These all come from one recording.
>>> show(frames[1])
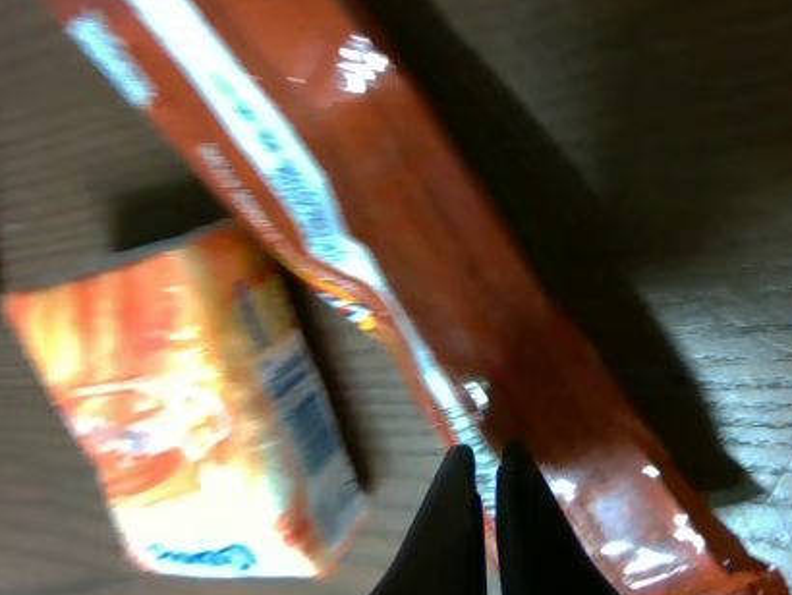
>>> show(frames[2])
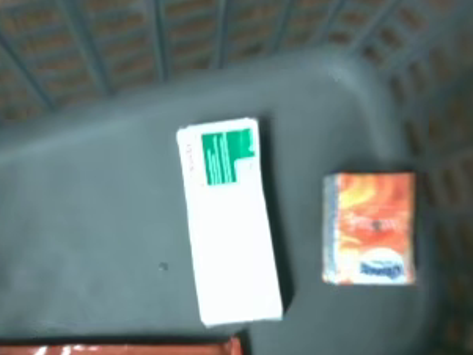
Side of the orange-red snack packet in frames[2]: right.
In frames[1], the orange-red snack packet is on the left.
